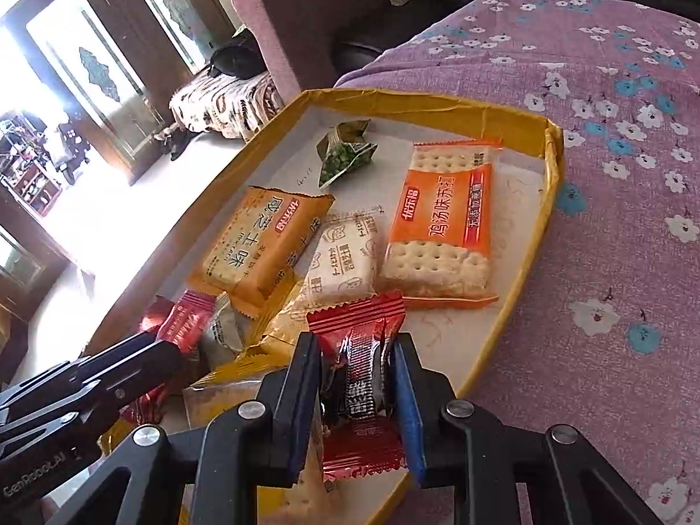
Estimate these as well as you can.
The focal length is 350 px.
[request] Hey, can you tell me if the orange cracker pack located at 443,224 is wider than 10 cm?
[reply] no
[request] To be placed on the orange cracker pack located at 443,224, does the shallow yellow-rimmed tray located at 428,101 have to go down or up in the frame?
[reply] down
